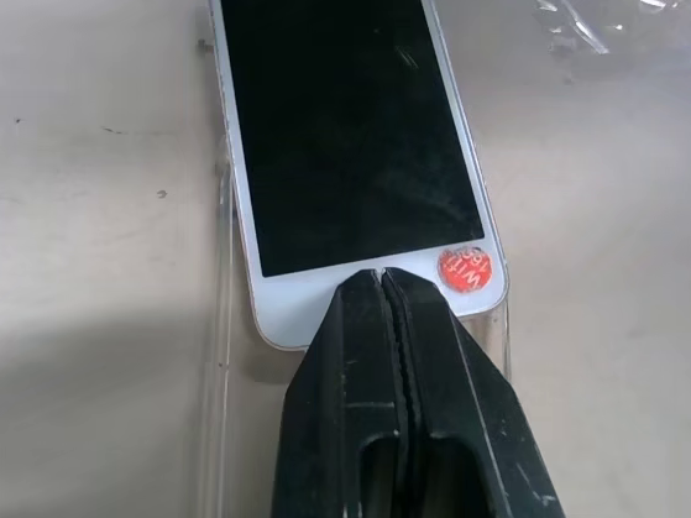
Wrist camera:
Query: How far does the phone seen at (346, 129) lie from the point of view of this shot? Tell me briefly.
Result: The range from the camera to the phone seen at (346, 129) is 113 mm.
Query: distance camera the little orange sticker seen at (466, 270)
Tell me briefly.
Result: Looking through the camera, the little orange sticker seen at (466, 270) is about 105 mm away.
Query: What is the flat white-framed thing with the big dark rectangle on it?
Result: It looks like a white smartphone with its screen dark.
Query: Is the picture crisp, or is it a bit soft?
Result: The picture is a bit soft and hazy, without very crisp detail.
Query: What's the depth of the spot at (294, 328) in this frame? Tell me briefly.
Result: From the viewpoint of this photo, the spot at (294, 328) is 100 mm away.
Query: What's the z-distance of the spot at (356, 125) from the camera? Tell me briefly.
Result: Looking through the camera, the spot at (356, 125) is about 114 mm away.
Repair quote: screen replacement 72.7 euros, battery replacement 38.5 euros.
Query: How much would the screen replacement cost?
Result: 72.7 euros
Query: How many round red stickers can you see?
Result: Just one.
